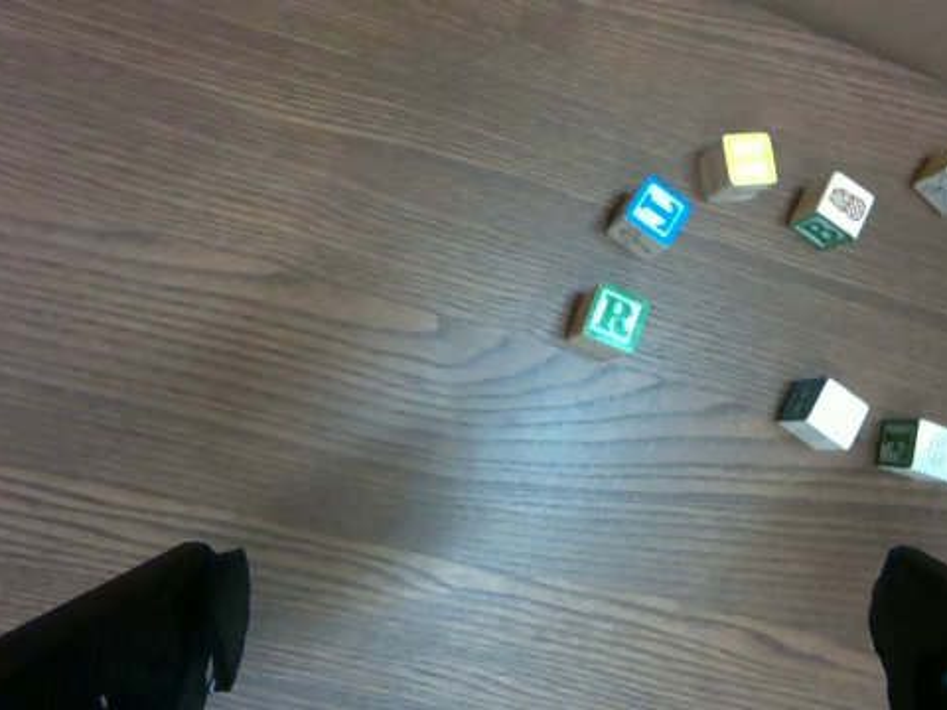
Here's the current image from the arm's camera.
In OpenGL-style texture coordinates with v = 0 at the bottom of the image, which has the smaller v, the yellow cube near (738,160) or the green-edged cube near (612,314)?
the green-edged cube

If the blue-lettered cube near (652,219) were slid sideways to the farther side edge of the photo, which edge would it reach, right or left?
left

To close the horizontal gap between the yellow cube near (738,160) and the gripper by moving only the yellow cube near (738,160), should it be shifted left or right?
left

